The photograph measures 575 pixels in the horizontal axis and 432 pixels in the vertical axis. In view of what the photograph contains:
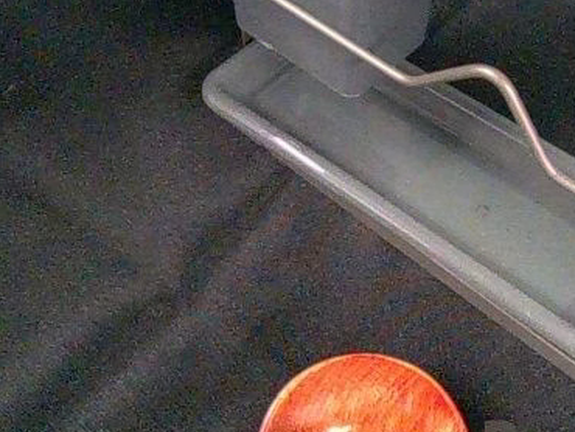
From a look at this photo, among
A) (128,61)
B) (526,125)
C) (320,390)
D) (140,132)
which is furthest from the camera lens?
(128,61)

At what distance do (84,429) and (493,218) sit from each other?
6.13 inches

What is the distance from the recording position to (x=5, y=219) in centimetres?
23.6

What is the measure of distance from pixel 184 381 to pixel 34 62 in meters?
0.161

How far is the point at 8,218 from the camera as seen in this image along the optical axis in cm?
23.7

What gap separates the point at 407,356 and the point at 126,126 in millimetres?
145

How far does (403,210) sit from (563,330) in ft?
0.225

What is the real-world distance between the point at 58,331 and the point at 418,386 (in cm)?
12.4

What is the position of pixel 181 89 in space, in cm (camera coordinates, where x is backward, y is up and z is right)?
(-26.3, 5.4, -4.5)

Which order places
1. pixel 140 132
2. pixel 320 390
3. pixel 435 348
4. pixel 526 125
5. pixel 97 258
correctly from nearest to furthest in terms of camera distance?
pixel 526 125, pixel 320 390, pixel 435 348, pixel 97 258, pixel 140 132

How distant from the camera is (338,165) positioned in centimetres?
23.4

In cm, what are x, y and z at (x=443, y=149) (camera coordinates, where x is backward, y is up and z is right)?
(-23.3, 2.5, 6.0)

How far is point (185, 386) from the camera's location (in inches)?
7.94

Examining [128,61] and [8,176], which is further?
[128,61]

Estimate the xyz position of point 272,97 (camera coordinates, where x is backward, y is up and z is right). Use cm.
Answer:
(-25.2, 4.9, -0.6)

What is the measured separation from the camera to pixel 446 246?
7.99 inches

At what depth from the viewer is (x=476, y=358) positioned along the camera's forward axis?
0.650ft

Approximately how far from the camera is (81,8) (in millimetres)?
291

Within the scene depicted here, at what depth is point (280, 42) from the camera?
21.3 centimetres

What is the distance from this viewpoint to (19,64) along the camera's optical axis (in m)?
0.275

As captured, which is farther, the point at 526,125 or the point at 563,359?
the point at 563,359

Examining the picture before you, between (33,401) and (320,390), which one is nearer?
(320,390)
